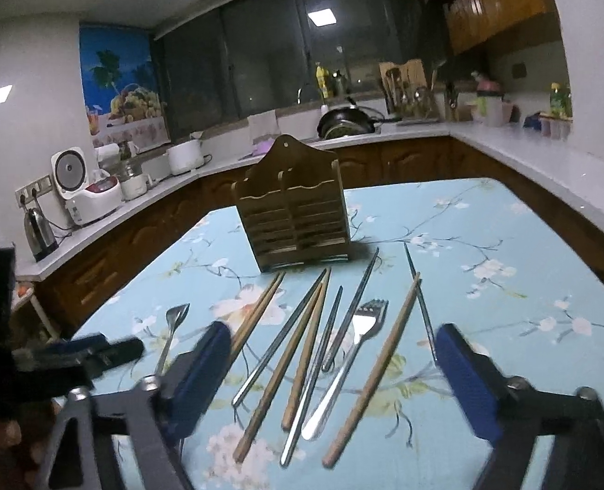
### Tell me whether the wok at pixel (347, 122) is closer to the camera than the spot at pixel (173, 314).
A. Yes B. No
B

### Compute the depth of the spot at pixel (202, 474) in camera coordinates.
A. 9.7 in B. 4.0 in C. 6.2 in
C

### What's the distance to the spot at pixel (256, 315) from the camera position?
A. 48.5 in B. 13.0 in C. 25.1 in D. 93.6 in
B

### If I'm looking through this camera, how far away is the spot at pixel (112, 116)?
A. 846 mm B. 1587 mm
B

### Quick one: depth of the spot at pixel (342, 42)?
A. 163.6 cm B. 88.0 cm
A

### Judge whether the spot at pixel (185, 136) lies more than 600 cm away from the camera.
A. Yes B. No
B

